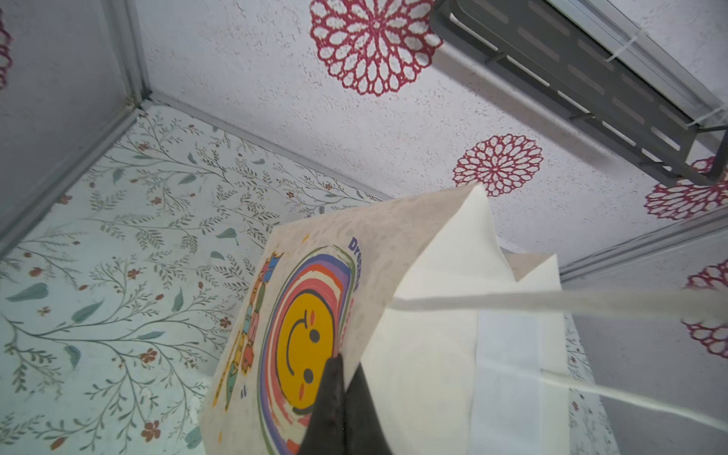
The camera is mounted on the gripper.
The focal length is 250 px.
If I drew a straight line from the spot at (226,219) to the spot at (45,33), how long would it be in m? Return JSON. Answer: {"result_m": 0.316}
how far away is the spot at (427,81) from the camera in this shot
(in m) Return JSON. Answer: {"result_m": 0.443}
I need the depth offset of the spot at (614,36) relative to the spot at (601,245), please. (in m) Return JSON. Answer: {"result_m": -0.363}
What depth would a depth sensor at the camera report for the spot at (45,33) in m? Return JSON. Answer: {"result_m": 0.335}
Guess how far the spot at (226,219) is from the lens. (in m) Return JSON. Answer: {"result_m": 0.439}
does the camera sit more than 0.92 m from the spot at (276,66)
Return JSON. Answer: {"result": false}
